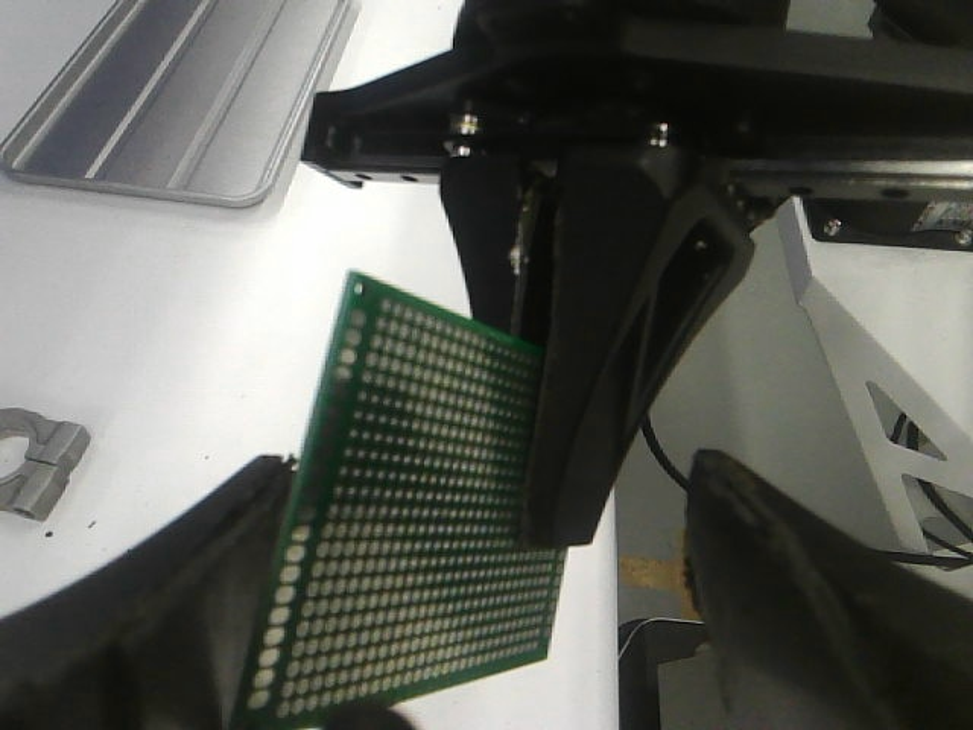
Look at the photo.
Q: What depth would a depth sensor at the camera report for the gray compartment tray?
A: Somewhere near 17.5 inches.
